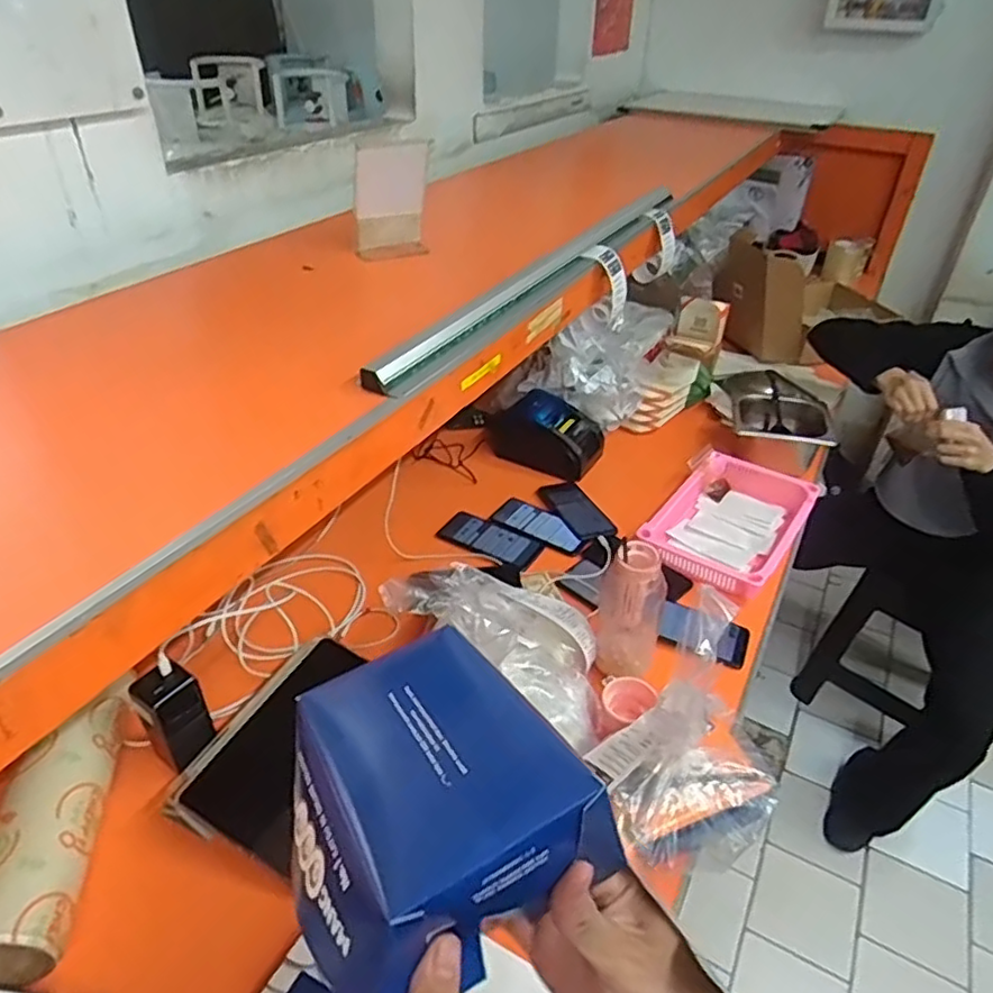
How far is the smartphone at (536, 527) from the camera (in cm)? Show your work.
Edges: (499, 507), (582, 545)
Real span parallel to the image plane ≈ 15.3 cm
Span in pixels = √((582 - 499)² + (545 - 507)²) = 91 px
Focal length ≈ 690 px
Distance from the camera = focal length × real span / span in pixels = 690 × 15.3 / 91 = 116.0 cm
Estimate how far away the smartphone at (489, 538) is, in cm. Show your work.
Edges: (445, 523), (535, 560)
Real span parallel to the image plane ≈ 15.9 cm
Span in pixels = √((535 - 445)² + (560 - 523)²) = 97 px
Distance from the camera = focal length × real span / span in pixels = 690 × 15.9 / 97 = 113.1 cm
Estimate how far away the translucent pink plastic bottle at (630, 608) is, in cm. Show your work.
Edges: (642, 541), (615, 677)
Real span parallel to the image plane ≈ 17.4 cm
Span in pixels = √((642 - 615)² + (677 - 541)²) = 139 px
Distance from the camera = focal length × real span / span in pixels = 690 × 17.4 / 139 = 86.4 cm
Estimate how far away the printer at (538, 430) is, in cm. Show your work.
Edges: (490, 416), (601, 454)
Real span parallel to the image plane ≈ 22.4 cm
Span in pixels = √((601 - 490)² + (454 - 416)²) = 117 px
Distance from the camera = focal length × real span / span in pixels = 690 × 22.4 / 117 = 132.1 cm
